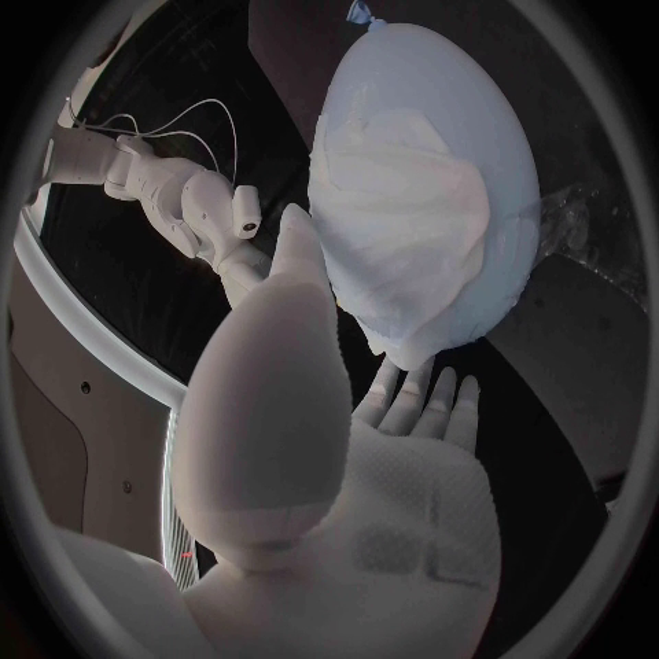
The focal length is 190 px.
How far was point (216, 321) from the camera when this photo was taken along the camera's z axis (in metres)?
0.996
